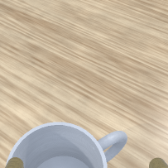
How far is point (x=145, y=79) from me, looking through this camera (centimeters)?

33.8 centimeters

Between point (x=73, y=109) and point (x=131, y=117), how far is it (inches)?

2.9 inches

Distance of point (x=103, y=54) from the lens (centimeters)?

36.6 centimeters

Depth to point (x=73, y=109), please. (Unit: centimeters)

30.6 centimeters

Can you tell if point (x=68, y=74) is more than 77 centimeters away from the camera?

no

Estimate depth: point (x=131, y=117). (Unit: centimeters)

30.1 centimeters

